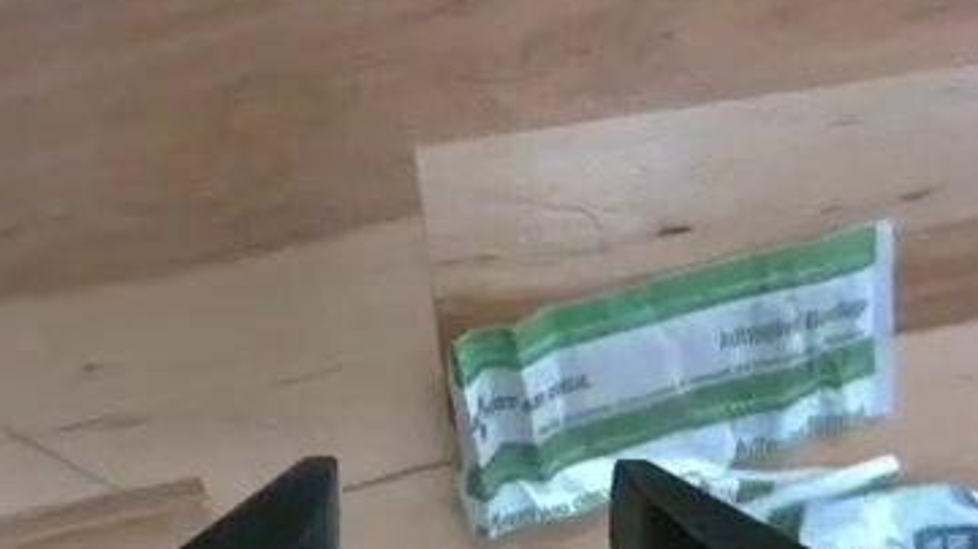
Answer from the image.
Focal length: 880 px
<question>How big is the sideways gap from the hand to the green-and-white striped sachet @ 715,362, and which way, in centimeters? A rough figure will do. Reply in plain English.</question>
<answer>Centering the tool tip on the green-and-white striped sachet @ 715,362 calls for a sideways translation of 4 cm right.</answer>
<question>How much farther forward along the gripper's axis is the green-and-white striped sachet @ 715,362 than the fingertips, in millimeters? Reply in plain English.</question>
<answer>To be level with the green-and-white striped sachet @ 715,362, the gripper must still advance 40 mm.</answer>
